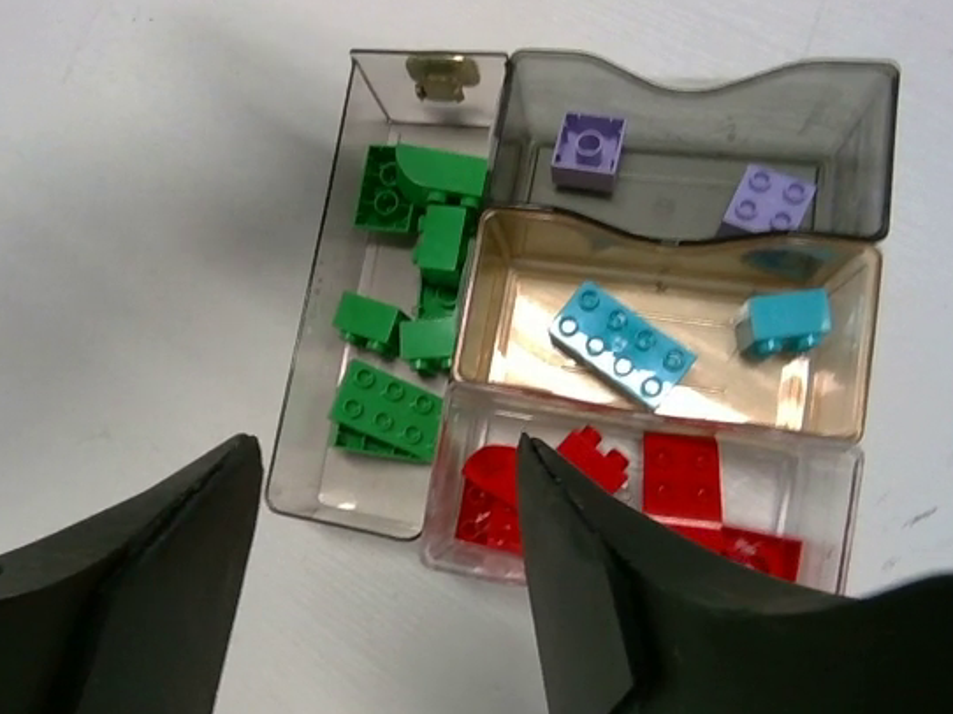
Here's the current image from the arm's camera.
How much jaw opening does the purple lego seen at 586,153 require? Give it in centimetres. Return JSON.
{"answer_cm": 3}
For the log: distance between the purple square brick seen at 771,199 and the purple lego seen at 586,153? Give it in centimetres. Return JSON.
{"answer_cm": 9}
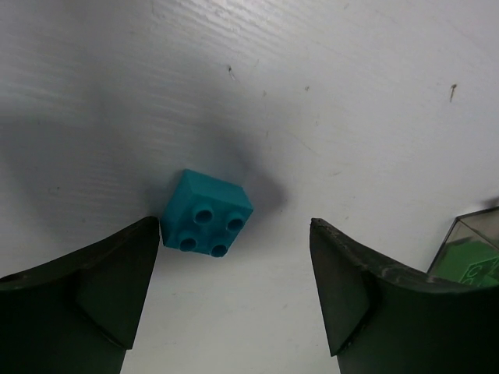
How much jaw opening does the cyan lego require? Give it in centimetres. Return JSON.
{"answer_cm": 4}
